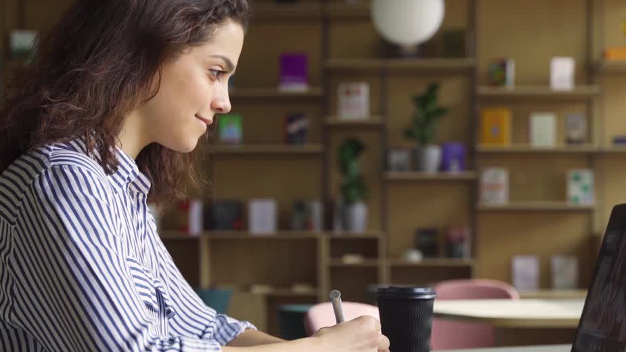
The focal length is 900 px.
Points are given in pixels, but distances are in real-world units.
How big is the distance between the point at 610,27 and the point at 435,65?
1.31 meters

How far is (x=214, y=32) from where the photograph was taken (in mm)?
1277

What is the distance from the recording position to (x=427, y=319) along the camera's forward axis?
4.73 ft

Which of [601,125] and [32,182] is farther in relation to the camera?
[601,125]

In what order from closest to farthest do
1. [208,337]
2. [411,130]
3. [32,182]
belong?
1. [32,182]
2. [208,337]
3. [411,130]

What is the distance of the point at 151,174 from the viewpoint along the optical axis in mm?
1638

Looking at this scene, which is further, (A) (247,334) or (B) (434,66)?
(B) (434,66)

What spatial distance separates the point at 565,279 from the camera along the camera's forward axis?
242 inches

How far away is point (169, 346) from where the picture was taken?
3.19 ft

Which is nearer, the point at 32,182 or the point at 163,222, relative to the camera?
the point at 32,182

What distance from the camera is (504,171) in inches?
241

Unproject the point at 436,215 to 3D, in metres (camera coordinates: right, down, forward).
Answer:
(0.88, 0.28, 6.36)

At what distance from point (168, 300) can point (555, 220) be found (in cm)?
526

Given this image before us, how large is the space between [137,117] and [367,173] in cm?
517

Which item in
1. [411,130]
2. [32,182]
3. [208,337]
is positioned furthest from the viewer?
[411,130]

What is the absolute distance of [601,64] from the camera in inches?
238

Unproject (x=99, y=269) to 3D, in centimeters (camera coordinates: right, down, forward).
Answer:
(-23, 10, 96)

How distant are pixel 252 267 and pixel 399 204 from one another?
1142 millimetres

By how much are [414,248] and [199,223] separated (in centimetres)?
152

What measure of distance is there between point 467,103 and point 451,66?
324 millimetres

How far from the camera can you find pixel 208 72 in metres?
1.27

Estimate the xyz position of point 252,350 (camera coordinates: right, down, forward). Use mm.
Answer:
(-70, 201, 1032)

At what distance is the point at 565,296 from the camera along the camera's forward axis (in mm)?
5683
